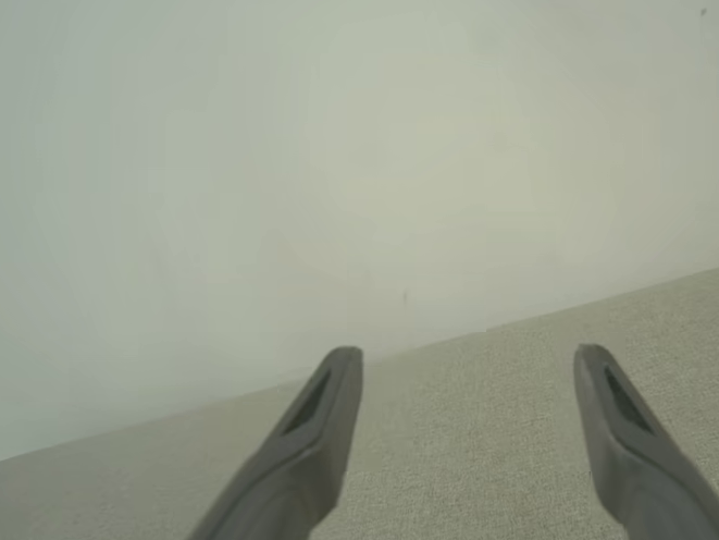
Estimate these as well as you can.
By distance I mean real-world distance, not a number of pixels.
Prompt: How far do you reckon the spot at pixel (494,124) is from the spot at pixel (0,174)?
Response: 55.9cm

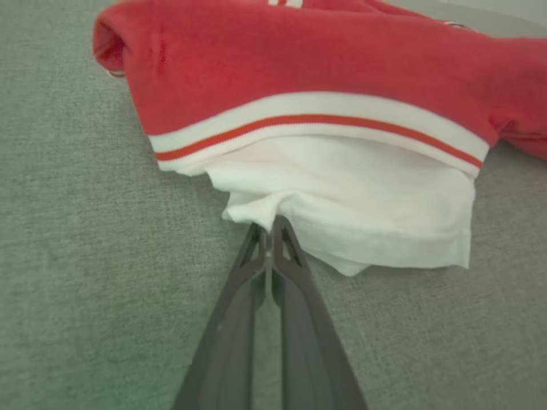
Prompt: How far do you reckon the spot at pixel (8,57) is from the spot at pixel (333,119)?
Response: 16.9cm

